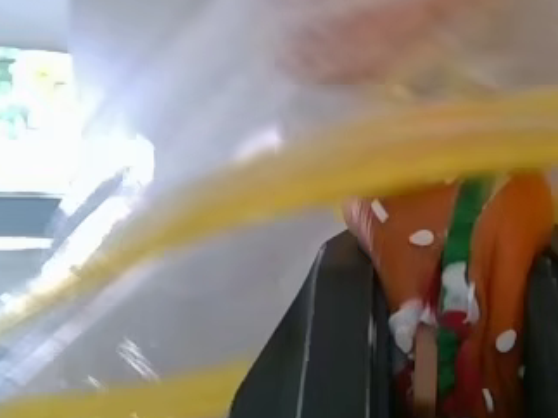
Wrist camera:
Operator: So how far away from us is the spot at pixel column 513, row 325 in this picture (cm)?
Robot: 6.8 centimetres.
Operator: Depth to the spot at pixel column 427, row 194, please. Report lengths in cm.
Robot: 7.4 centimetres.
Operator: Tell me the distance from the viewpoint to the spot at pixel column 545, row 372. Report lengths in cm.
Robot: 6.2 centimetres.
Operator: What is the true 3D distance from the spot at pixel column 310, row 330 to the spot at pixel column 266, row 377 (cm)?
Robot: 0.6 centimetres.
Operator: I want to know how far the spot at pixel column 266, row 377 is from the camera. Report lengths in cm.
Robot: 6.6 centimetres.
